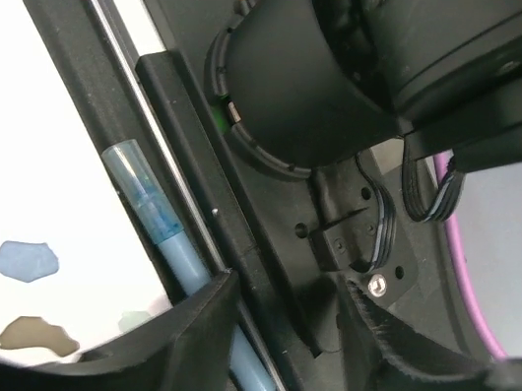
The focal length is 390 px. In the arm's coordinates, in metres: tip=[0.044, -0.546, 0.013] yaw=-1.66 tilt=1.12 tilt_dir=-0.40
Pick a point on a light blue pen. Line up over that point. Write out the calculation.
Light blue pen: at (124, 159)
Where the gripper would land: (278, 280)
Gap right in the image ~ -0.060 m
Gap up in the image ~ 0.041 m
Image right, in the arm's axes = (cos(yaw), sin(yaw)) = (cos(-1.66), sin(-1.66)) = (-0.089, -0.996)
Image up, in the arm's axes = (-sin(yaw), cos(yaw)) = (0.996, -0.089)
Move = gap right * image right + gap up * image up = -0.060 * (-0.089, -0.996) + 0.041 * (0.996, -0.089) = (0.046, 0.056) m
Goal = tip + move = (0.044, -0.546) + (0.046, 0.056) = (0.090, -0.490) m
Length of the move = sqrt(0.046**2 + 0.056**2) = 0.072 m
Already lined up (within 0.02 m)? 0.072 >= 0.02, so no
